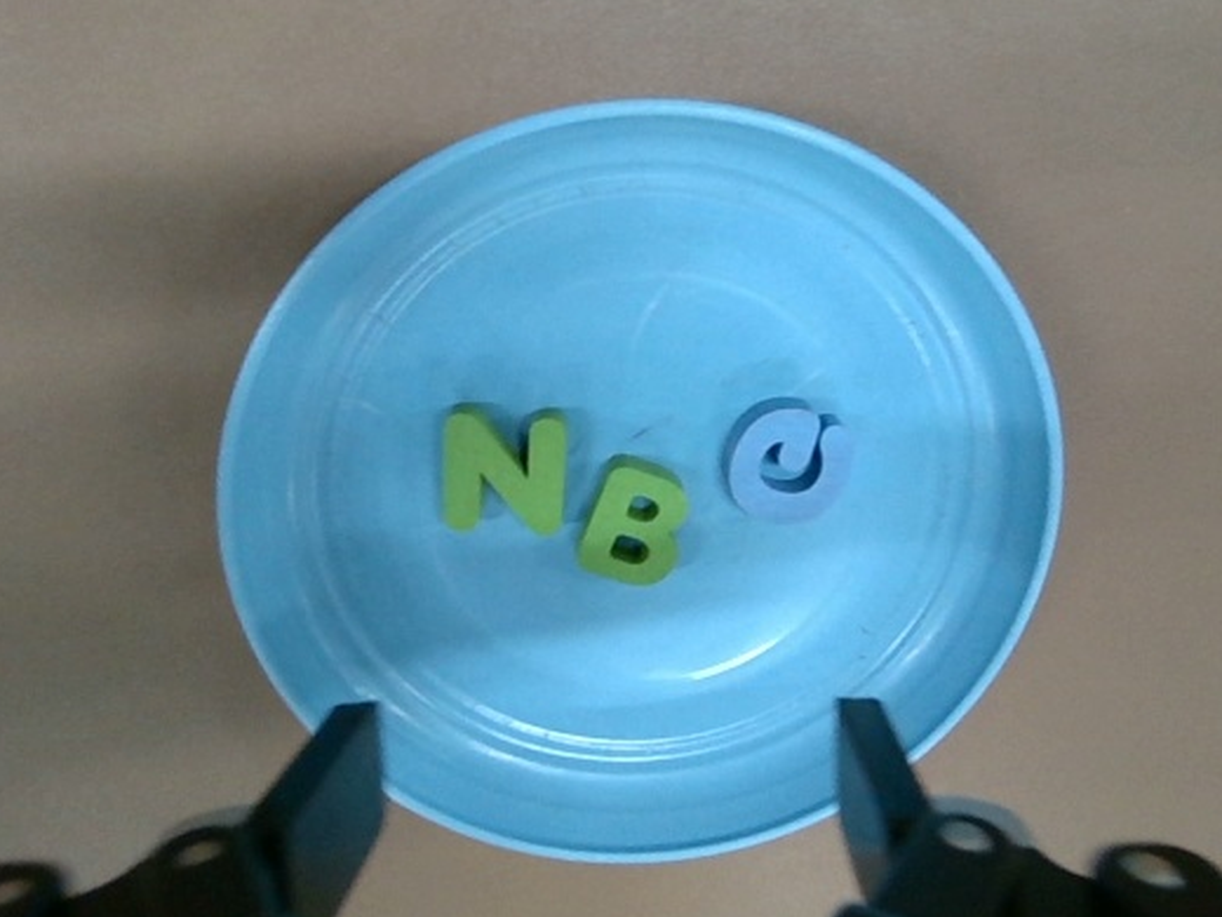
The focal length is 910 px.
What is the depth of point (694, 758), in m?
0.254
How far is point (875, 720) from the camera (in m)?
0.139
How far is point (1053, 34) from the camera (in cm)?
20.8
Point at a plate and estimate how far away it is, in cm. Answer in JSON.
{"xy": [616, 278], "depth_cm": 21.4}
